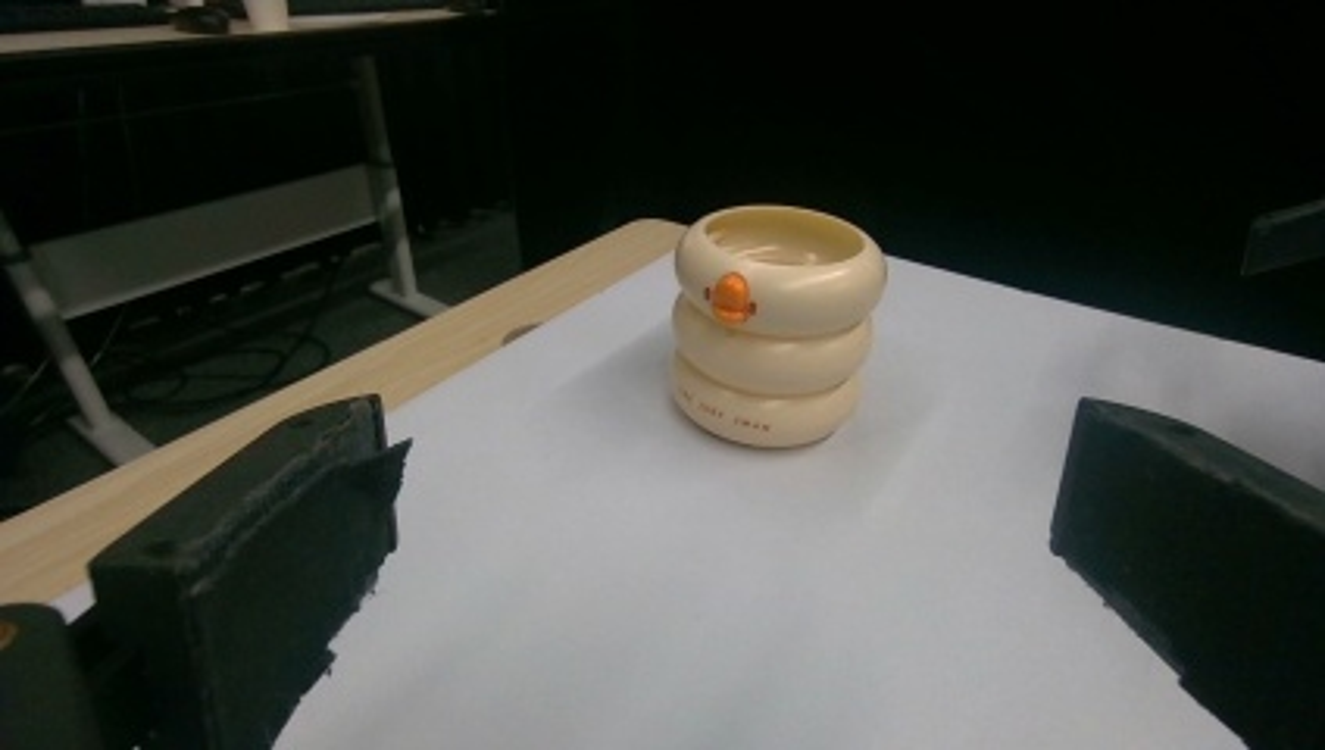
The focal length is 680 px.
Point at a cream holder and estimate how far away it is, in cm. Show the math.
Location: (792, 279)
Edge pixels: (676, 271), (885, 271)
Size in pixels = 885 − 676 = 209 px
Physical size ≈ 9.7 cm
Depth = focal length × physical size ÷ size in pixels = 680 × 9.7 ÷ 209 = 31.6 cm
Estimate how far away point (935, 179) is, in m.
0.761
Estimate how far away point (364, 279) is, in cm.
197.1
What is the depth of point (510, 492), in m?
0.310
